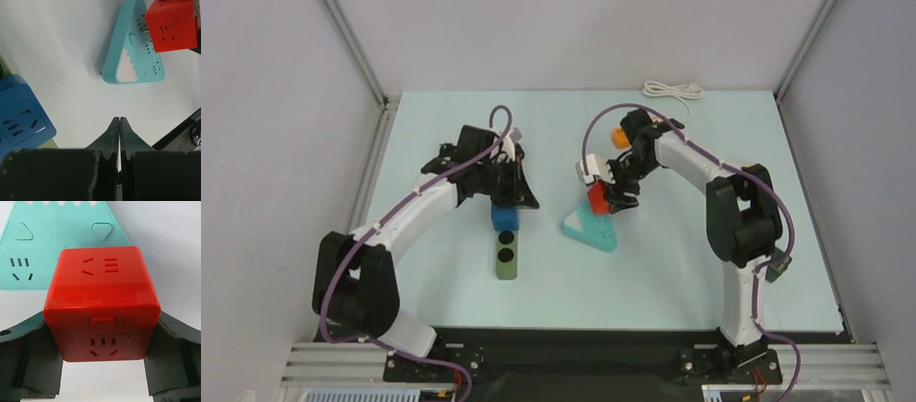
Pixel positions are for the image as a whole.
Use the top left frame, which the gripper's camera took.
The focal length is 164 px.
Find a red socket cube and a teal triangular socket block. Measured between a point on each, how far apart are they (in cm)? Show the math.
Red socket cube: pixel (172, 25), depth ~ 20.2 cm
Teal triangular socket block: pixel (128, 62), depth ~ 24.4 cm
Gap across the image ~ 6.5 cm
Depth gap = 24.4 - 20.2 = 4.2 cm
Straight-line distance = sqrt(gap across the image**2 + depth gap**2) = sqrt(6.5**2 + 4.2**2) = 7.7 cm
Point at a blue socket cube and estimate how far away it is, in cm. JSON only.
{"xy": [15, 121], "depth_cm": 13.5}
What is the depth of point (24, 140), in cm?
14.3
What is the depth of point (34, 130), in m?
0.15
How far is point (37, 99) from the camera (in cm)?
14.2
